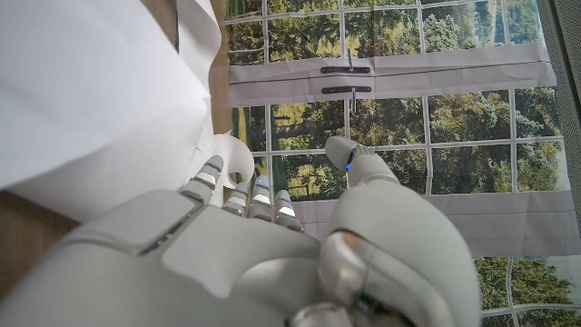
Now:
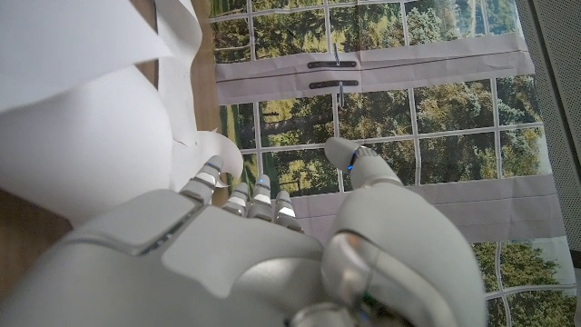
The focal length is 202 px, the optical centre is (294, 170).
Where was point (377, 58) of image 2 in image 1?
[391, 65]
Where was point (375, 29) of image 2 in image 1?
[390, 35]
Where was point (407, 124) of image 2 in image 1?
[419, 133]
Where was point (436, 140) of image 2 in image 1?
[449, 150]
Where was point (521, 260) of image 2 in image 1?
[534, 277]
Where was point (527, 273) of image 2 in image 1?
[540, 291]
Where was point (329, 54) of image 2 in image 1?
[343, 60]
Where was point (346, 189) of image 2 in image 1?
hidden
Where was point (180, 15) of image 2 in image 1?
[200, 20]
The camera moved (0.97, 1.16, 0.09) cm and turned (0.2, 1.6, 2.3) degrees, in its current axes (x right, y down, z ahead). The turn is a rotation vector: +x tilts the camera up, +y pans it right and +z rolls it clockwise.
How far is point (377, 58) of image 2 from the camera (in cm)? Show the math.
In image 1: (391, 65)
Lens distortion: small, but non-square pixels can throw off triangulation
Depth ≈ 51.8 cm
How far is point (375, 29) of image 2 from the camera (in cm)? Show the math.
In image 1: (390, 35)
Lens distortion: small, but non-square pixels can throw off triangulation
Depth ≈ 52.1 cm
